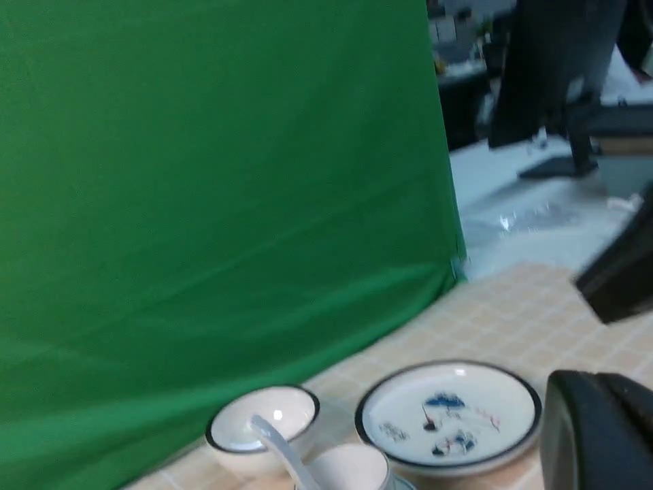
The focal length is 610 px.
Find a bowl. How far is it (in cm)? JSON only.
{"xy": [285, 405], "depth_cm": 64.4}
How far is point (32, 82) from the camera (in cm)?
55.1
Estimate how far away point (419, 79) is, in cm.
87.7
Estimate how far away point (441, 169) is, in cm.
94.0
